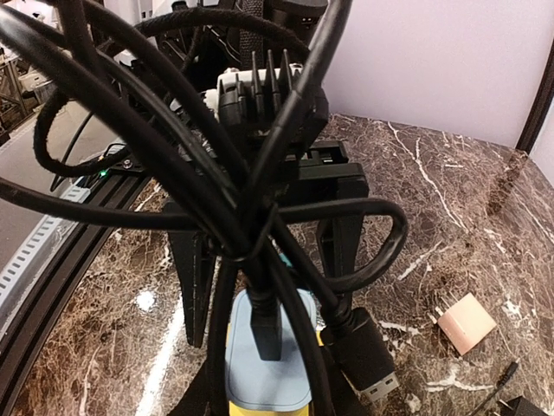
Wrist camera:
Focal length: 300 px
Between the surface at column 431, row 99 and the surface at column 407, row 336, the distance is 50.0 cm.
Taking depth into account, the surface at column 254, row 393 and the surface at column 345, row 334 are 3.1 cm apart.
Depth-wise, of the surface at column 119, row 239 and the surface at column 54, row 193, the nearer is the surface at column 119, row 239.
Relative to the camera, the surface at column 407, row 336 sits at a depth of 22.5 cm.
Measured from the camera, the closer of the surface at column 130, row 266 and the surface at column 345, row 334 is the surface at column 345, row 334.
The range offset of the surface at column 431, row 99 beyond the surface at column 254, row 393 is 45.2 cm.
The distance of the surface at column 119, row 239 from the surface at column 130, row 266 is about 4.5 cm.
